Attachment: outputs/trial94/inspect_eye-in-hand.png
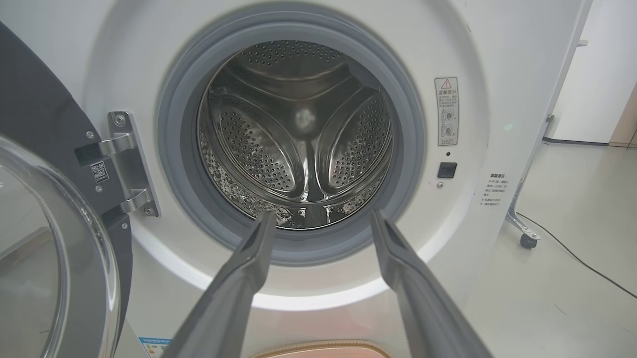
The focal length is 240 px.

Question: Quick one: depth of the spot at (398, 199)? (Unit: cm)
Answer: 33.3

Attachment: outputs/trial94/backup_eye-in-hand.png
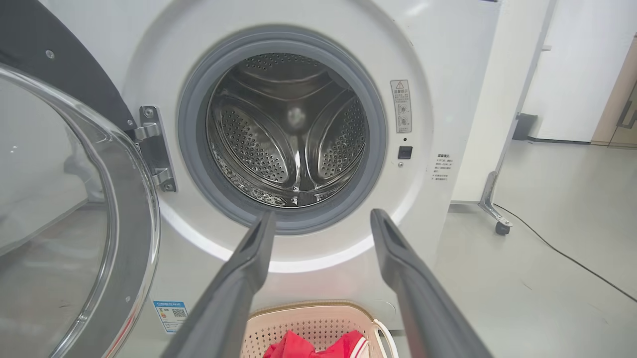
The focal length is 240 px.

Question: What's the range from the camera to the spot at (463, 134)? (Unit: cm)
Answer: 38.6

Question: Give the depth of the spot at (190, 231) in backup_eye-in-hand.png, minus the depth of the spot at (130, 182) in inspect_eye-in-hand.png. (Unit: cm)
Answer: 13.2

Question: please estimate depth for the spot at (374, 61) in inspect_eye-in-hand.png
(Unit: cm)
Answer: 25.9

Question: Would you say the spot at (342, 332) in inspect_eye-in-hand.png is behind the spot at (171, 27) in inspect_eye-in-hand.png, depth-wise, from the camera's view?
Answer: yes

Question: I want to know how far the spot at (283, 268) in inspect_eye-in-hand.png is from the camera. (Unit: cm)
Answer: 38.6

